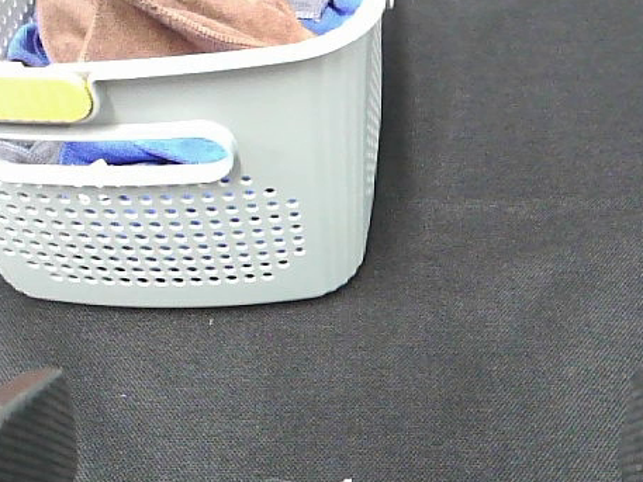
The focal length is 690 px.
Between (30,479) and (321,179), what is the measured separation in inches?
9.53

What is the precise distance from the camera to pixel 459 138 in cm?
50.9

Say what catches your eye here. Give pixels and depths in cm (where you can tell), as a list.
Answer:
- pale grey perforated basket (185, 231): 35.8 cm
- blue cloth (169, 151)
- dark grey table cloth (536, 210): 46.0 cm

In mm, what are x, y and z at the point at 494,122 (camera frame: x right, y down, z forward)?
(130, -89, 518)

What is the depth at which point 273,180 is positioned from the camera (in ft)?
1.08

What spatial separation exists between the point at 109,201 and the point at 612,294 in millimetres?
291

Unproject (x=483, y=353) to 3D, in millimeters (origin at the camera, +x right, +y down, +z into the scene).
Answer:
(92, 64, 394)

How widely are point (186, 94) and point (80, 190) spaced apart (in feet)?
0.28

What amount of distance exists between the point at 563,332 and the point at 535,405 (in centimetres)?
5.2

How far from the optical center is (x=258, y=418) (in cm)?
37.9

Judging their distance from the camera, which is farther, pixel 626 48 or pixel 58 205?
pixel 626 48

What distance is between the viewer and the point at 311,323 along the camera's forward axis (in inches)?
16.34

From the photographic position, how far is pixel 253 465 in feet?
1.19

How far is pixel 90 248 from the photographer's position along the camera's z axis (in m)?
0.38

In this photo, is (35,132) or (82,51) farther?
(82,51)

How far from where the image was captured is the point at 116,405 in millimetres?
390

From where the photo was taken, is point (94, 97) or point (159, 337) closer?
point (94, 97)

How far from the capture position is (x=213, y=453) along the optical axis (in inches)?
14.49
